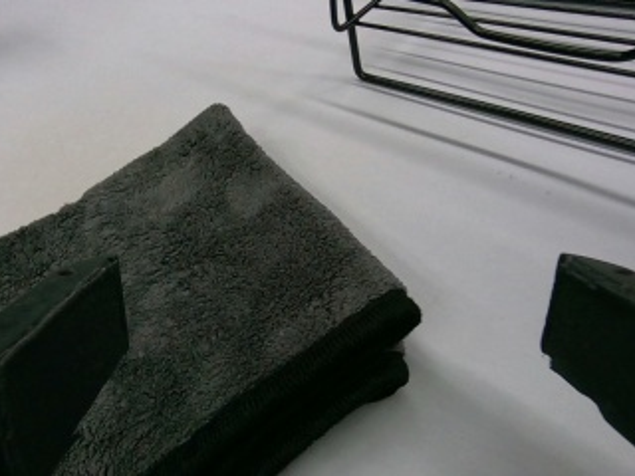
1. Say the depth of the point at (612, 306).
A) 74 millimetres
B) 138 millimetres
A
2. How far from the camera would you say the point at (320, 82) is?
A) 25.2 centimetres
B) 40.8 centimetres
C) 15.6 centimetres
A
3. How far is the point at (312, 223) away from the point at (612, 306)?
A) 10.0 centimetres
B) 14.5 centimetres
A
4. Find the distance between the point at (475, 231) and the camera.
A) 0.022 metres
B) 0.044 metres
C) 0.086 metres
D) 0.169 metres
D
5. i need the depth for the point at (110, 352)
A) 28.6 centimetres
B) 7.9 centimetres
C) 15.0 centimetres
B
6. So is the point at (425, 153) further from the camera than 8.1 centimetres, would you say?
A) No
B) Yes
B
